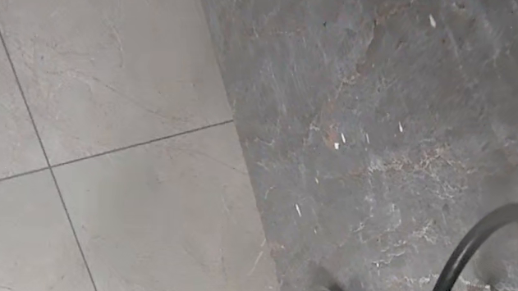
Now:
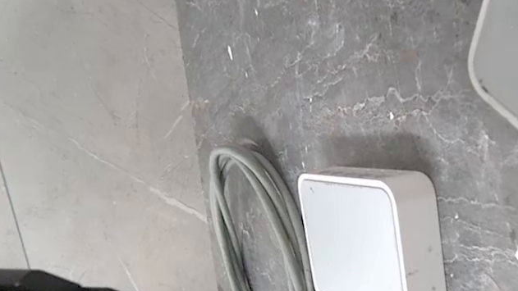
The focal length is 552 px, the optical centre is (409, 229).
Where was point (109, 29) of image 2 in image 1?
[191, 190]
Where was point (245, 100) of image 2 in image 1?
[317, 253]
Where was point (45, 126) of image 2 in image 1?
[146, 288]
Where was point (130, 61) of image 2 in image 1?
[211, 213]
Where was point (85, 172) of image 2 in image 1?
out of view
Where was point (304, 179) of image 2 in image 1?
out of view
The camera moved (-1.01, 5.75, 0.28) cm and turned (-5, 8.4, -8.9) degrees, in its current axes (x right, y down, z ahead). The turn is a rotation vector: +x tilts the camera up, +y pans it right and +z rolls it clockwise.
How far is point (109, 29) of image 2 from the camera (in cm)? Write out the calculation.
Match in image 1: (191, 190)
Lens distortion: small, but non-square pixels can throw off triangulation
Depth ≈ 58.2 cm
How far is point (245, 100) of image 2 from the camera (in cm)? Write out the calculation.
Match in image 1: (317, 253)
Lens distortion: small, but non-square pixels can throw off triangulation
Depth ≈ 42.6 cm
